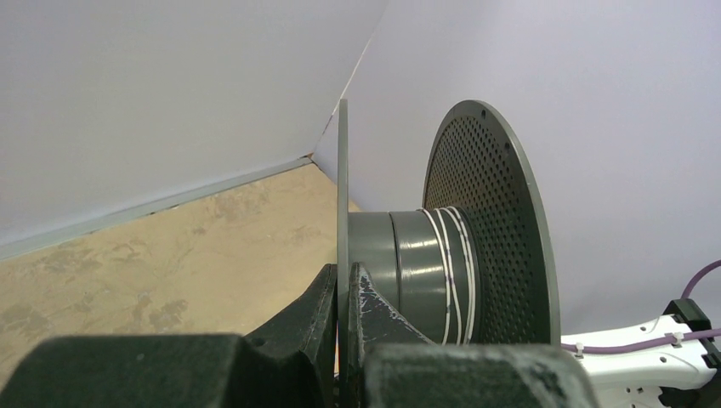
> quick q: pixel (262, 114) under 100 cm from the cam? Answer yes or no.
Yes.
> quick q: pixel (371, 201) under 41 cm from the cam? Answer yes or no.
No.
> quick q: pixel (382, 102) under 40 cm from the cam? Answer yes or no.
No.
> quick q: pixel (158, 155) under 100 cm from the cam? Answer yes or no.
Yes.
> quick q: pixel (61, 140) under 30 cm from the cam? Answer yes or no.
No.
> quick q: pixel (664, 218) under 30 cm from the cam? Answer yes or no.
No.
